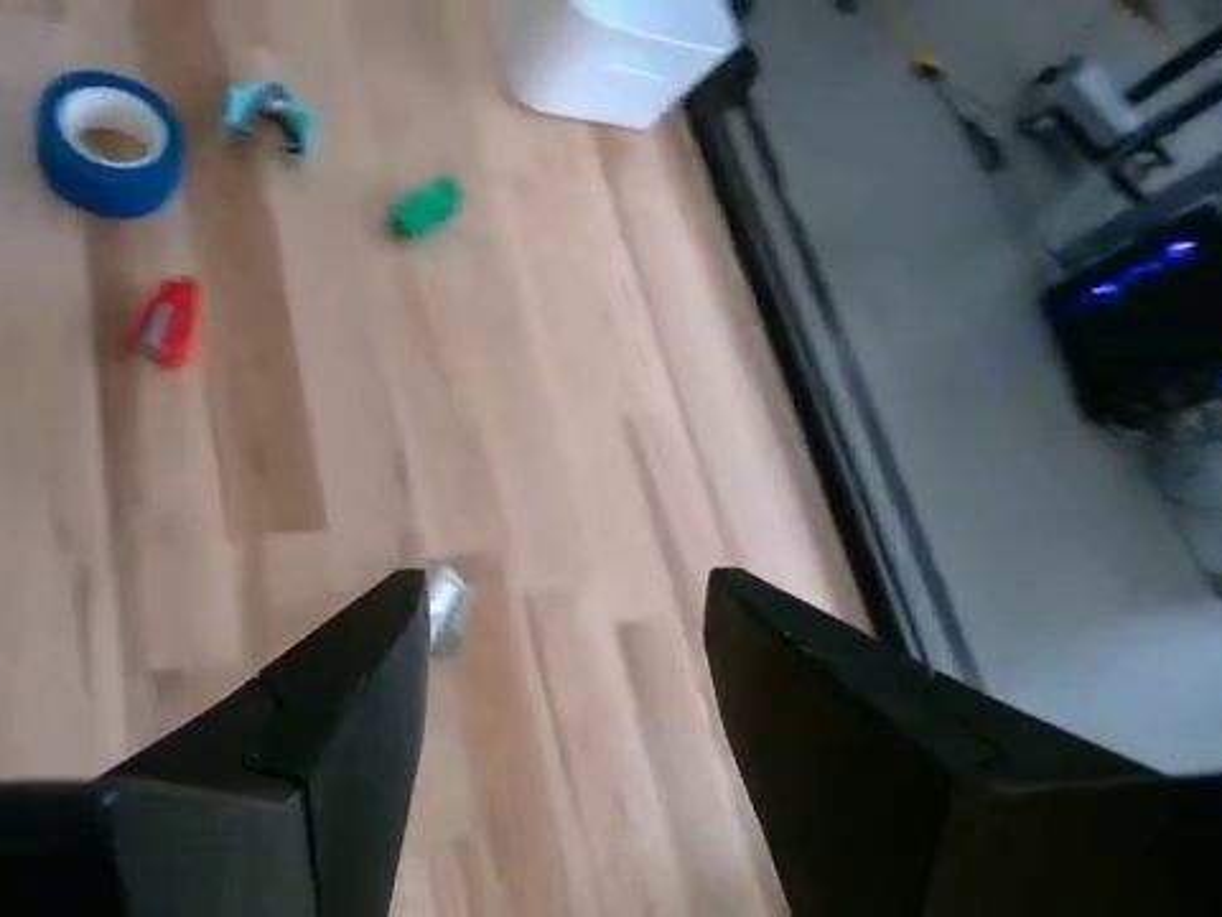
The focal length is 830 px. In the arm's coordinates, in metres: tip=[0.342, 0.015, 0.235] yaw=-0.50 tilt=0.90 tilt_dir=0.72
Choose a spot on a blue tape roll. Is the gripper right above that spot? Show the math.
Blue tape roll: pixel (92, 100)
Where the gripper would land: (269, 773)
Gap right in the picture ≈ -0.120 m
Gap up in the picture ≈ 0.276 m
Picture right, in the arm's axes = (cos(yaw), sin(yaw)) = (cos(-0.50), sin(-0.50)) = (0.878, -0.479)
Picture up, in the arm's axes = (-sin(yaw), cos(yaw)) = (0.479, 0.878)
Move = gap right * picture right + gap up * picture up = -0.120 * (0.878, -0.479) + 0.276 * (0.479, 0.878) = (0.027, 0.300) m
Goal = tip + move = (0.342, 0.015) + (0.027, 0.300) = (0.369, 0.315) m
Length of the move = sqrt(0.027^2 + 0.300^2) = 0.301 m
Lined up (within 0.02 m)? 0.301 >= 0.02, so no
